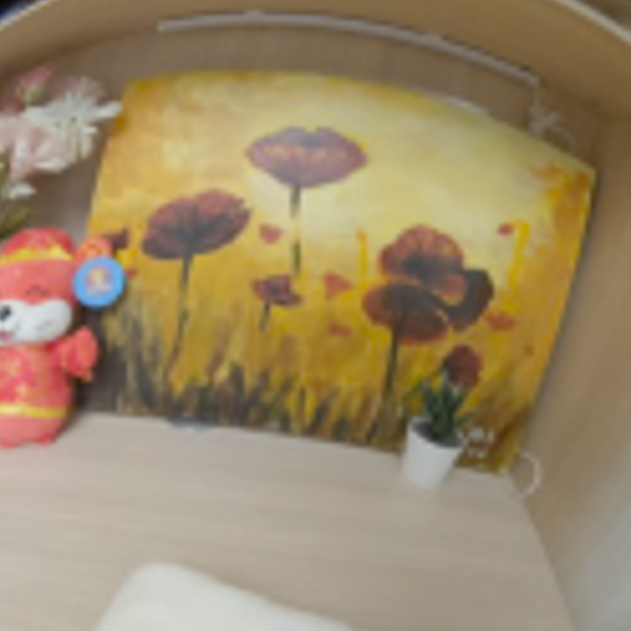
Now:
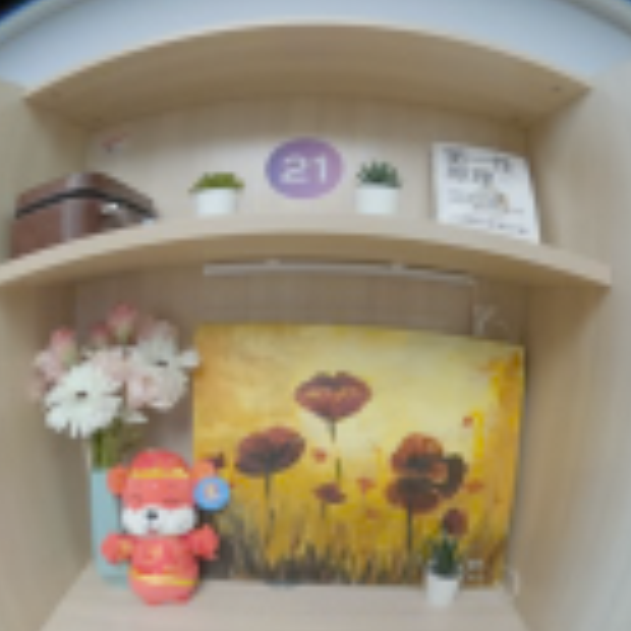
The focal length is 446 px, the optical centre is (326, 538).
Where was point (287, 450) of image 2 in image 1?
[221, 223]
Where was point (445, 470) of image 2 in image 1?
[461, 288]
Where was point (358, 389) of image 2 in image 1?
[347, 151]
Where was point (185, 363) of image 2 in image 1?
[99, 115]
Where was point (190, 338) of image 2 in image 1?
[118, 93]
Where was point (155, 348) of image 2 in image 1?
[67, 107]
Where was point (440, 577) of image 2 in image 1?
[428, 443]
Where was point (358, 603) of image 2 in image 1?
[299, 462]
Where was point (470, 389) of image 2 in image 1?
[516, 191]
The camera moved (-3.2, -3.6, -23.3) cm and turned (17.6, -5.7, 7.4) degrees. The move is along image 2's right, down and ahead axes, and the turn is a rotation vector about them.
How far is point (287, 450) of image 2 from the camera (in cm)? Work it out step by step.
In image 1: (221, 223)
Lens distortion: too large to triangulate
Depth ≈ 63.5 cm
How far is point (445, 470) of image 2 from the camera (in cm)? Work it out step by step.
In image 1: (461, 288)
Lens distortion: too large to triangulate
Depth ≈ 64.4 cm
